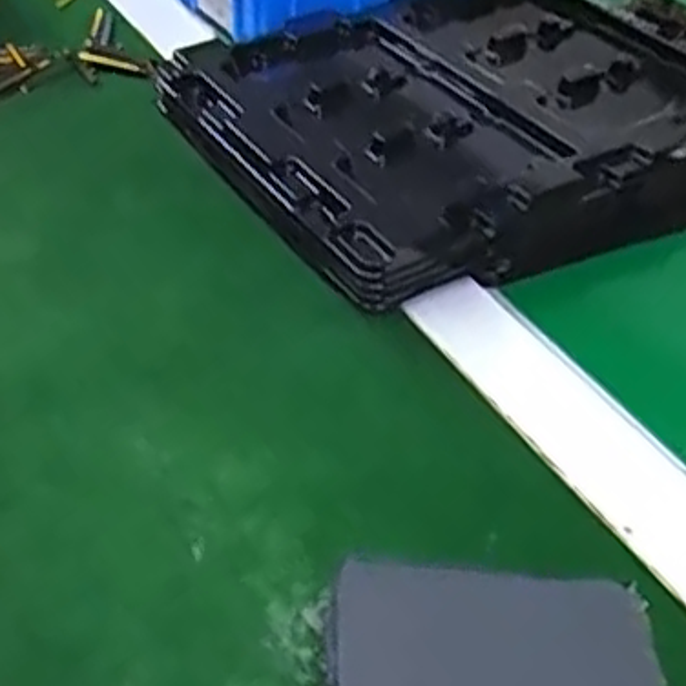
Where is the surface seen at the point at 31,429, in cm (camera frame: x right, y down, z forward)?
(-11.7, 3.3, 39.2)

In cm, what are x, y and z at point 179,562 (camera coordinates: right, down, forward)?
(-5.5, 7.4, 36.0)

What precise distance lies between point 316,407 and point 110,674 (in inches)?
5.21

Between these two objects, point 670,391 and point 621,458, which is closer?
point 621,458

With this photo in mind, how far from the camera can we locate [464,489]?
0.393m

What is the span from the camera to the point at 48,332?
435mm

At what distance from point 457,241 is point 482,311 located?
35 millimetres

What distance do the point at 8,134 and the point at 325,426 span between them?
0.273m

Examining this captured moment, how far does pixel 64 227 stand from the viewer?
487 millimetres

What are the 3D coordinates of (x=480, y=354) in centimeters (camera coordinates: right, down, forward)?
(5.8, 0.5, 45.1)

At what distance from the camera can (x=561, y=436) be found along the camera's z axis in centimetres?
41.8

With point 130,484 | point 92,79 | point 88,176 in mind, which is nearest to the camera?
point 130,484

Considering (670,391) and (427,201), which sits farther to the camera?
(670,391)

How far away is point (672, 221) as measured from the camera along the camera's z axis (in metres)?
0.514

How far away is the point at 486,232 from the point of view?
1.519ft

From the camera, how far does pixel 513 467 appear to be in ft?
1.317

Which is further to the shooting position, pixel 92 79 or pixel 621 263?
pixel 92 79

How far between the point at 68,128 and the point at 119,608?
30.9cm

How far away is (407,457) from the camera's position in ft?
1.324

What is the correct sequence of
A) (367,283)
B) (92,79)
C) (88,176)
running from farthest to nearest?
(92,79), (88,176), (367,283)

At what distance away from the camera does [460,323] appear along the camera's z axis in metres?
0.462

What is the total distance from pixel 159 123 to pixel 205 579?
0.278 meters

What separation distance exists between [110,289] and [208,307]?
49 mm
